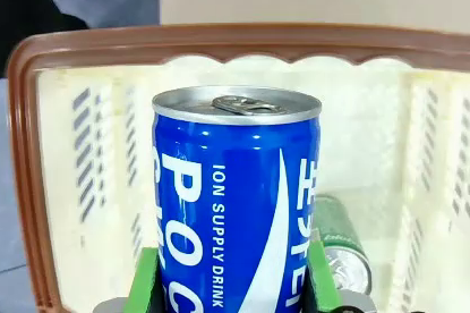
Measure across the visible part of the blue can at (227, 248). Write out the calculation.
Actual size ~ 4.5 cm
Edge pixels: (159, 248), (306, 248)
Size in the image = 306 - 159 = 147 px
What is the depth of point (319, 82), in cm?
35.1
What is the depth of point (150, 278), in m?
0.12
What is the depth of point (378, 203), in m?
0.37
